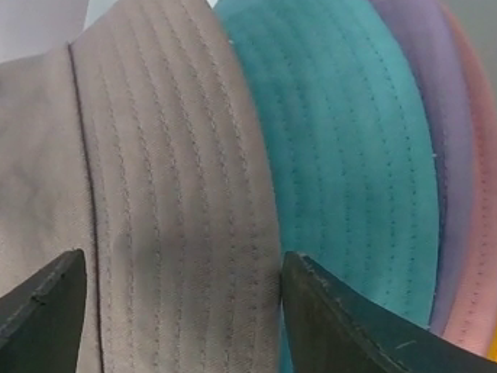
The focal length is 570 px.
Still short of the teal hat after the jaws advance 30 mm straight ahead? Yes.
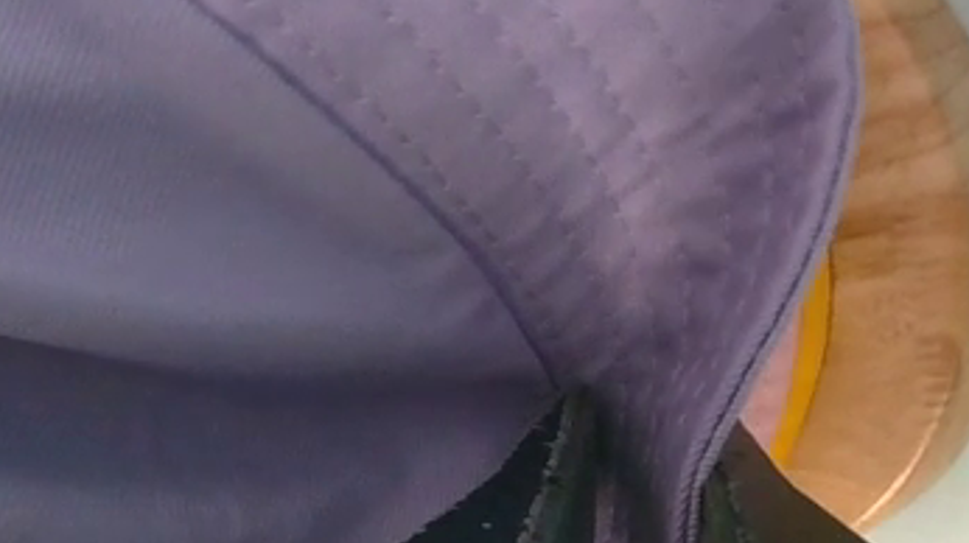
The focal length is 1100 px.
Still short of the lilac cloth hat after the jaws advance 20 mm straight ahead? Yes.
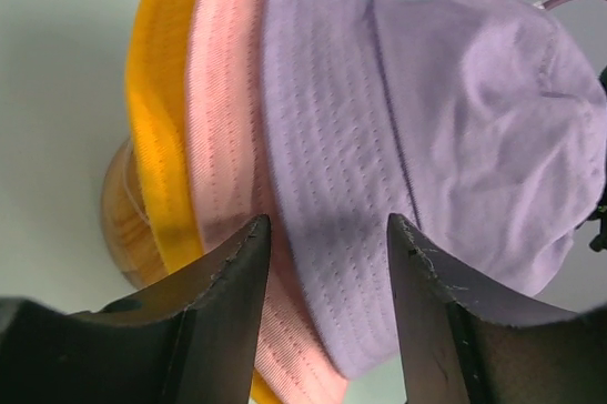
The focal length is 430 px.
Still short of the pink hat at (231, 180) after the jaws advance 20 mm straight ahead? No.
